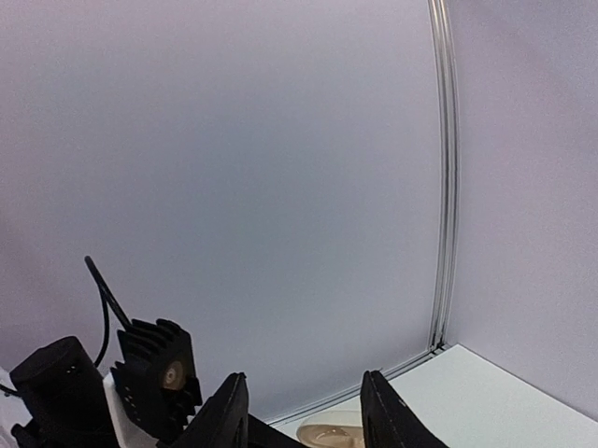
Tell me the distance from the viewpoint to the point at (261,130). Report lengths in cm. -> 46.5
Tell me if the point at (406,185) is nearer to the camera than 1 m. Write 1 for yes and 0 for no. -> 1
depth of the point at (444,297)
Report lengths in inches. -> 27.8
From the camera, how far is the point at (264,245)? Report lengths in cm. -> 50.2
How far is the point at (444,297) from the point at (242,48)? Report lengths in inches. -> 26.9
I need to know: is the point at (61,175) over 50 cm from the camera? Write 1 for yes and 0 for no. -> 0
